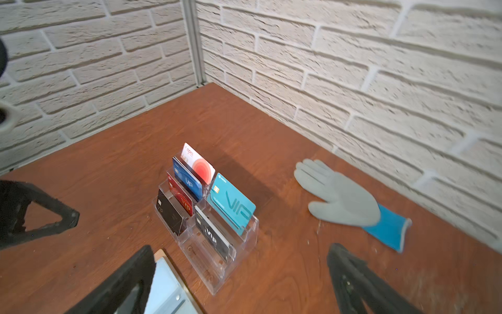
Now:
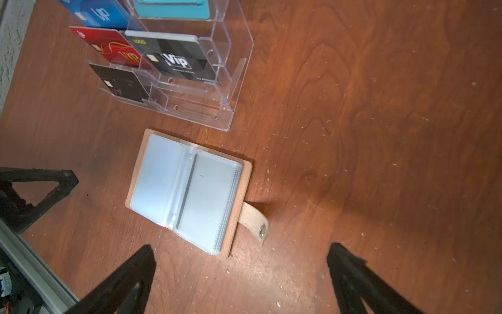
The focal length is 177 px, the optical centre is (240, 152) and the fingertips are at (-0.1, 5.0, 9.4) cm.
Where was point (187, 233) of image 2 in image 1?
out of view
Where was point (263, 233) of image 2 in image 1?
out of view
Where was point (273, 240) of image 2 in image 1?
out of view
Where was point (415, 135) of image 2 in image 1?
out of view
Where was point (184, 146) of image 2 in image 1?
[178, 284]
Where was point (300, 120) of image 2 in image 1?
out of view
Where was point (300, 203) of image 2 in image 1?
out of view
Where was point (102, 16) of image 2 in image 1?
[187, 183]
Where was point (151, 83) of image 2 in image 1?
[187, 227]
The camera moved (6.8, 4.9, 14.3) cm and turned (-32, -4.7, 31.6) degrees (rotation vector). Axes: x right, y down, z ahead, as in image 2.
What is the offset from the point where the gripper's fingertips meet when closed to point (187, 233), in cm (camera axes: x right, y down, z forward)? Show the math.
Match in image 1: out of view, so can't triangulate
Depth ≈ 20.2 cm
Right of the camera ≈ -6.1 cm
Down from the camera ≈ 8.7 cm
Offset = (right, down, depth) − fingertips = (-6.1, 8.7, 20.2) − (-0.1, 5.0, 9.4) = (-6.0, 3.7, 10.8) cm
Is that point where the fingertips would close? no
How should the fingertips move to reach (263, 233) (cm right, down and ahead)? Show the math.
Match in image 1: out of view, so can't triangulate
Depth ≈ 14.8 cm
Right of the camera ≈ 1.9 cm
Down from the camera ≈ 6.3 cm
Offset = (right, down, depth) − fingertips = (1.9, 6.3, 14.8) − (-0.1, 5.0, 9.4) = (2.0, 1.3, 5.4) cm
Is that point where the fingertips would close? no
